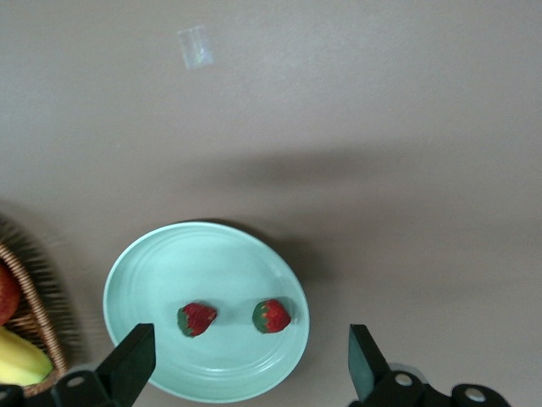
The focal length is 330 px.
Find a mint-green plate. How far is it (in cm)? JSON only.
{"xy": [169, 253], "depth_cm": 31.6}
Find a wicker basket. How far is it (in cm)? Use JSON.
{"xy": [34, 298], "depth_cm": 30.6}
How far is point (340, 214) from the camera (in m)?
0.29
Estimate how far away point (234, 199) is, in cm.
29.9
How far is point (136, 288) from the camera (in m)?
0.33
